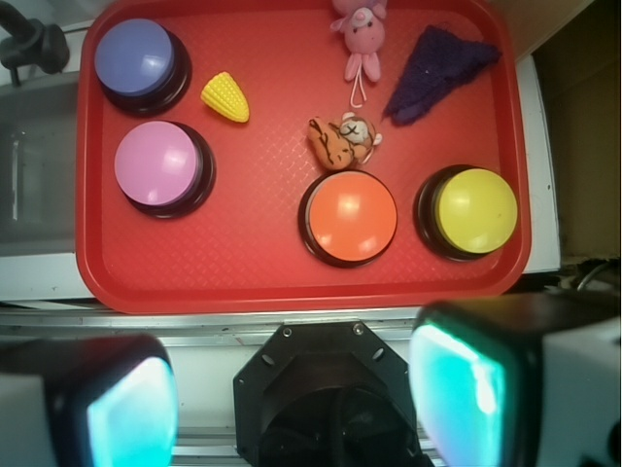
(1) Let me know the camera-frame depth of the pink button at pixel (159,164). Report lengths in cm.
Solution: approx. 25.1 cm
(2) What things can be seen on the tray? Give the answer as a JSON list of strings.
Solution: ["blue-violet button", "pink button", "orange button", "yellow button", "yellow toy corn", "pink plush toy", "small orange and brown animal toy", "dark purple cloth"]
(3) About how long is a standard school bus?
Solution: About 11 to 12 metres
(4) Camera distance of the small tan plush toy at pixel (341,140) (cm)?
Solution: approx. 26.5 cm
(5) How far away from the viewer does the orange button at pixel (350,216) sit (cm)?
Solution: approx. 25.8 cm
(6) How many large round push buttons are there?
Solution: Four buttons.
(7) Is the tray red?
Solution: Yes, the tray is red.
